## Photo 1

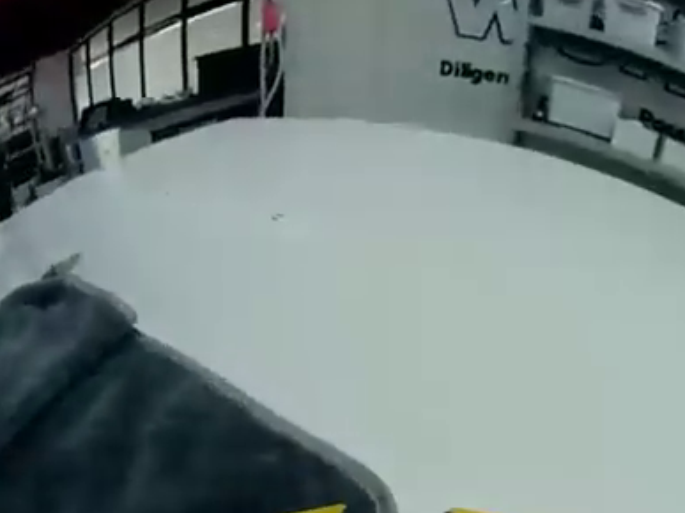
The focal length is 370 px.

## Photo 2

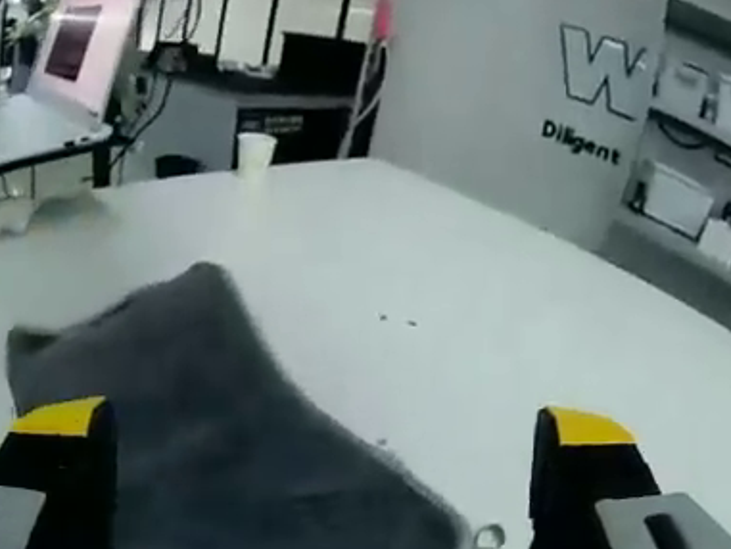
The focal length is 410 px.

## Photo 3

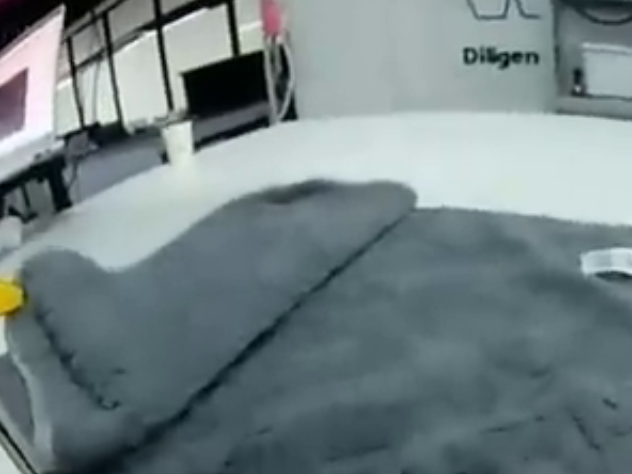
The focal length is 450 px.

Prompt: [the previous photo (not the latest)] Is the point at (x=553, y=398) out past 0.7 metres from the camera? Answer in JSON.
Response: {"estimate": false}

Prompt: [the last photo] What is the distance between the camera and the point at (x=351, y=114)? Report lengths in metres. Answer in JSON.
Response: {"estimate_m": 3.403}

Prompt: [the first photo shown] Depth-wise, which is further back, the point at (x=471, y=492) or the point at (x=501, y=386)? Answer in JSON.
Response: {"estimate": "point at (x=501, y=386)"}

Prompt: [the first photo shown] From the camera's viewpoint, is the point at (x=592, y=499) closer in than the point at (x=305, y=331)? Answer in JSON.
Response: {"estimate": true}

